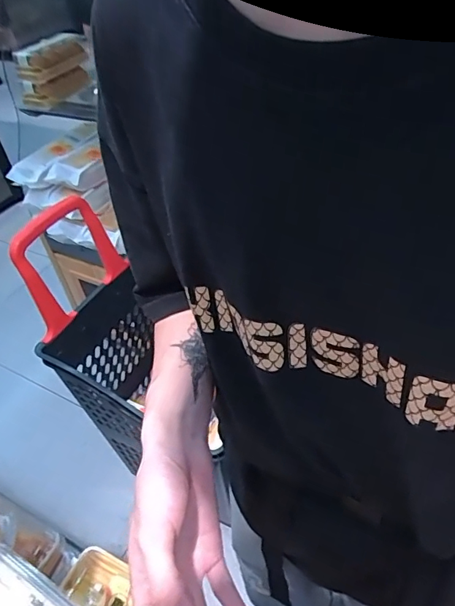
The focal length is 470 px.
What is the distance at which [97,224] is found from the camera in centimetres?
106.2

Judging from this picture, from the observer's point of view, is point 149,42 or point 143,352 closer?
point 149,42

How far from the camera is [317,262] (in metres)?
0.248

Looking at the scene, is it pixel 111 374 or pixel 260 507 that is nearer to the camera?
pixel 260 507

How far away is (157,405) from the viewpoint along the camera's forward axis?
35.4cm

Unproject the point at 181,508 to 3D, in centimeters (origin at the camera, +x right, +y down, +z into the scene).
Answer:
(-2.8, 12.8, 29.0)

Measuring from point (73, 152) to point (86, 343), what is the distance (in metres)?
0.527

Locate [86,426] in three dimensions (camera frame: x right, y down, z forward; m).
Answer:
(-0.541, 0.475, 1.792)

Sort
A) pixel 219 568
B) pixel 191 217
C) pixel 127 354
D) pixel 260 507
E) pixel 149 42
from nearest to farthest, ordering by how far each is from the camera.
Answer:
pixel 149 42 < pixel 191 217 < pixel 219 568 < pixel 260 507 < pixel 127 354

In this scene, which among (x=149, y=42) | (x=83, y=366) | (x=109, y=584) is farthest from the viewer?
(x=83, y=366)

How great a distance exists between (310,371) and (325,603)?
902mm

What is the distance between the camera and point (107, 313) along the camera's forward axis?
113.7 centimetres

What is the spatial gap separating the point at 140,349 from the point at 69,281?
1.425ft

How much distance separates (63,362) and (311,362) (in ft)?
2.833

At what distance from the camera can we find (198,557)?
0.321 metres

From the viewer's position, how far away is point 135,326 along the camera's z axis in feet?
4.018

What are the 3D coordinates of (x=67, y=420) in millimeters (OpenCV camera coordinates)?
(-622, 455, 1815)

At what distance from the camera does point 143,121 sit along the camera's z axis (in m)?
0.280

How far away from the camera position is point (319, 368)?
287 millimetres

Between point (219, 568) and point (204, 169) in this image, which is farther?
point (219, 568)

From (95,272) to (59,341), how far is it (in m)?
0.456

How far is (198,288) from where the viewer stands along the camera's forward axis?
0.326m

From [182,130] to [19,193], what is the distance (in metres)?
2.336
